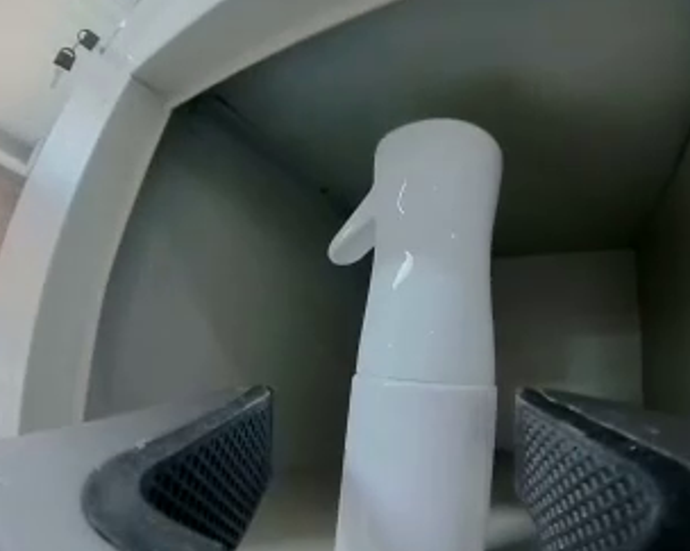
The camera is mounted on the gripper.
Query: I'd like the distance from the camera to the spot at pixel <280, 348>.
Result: 26.4 centimeters from the camera.
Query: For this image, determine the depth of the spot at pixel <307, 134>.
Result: I'd estimate 21.0 centimeters.
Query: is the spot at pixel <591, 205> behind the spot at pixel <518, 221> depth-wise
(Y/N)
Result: N
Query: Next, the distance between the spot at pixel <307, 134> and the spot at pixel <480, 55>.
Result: It comes to 12.1 centimeters.
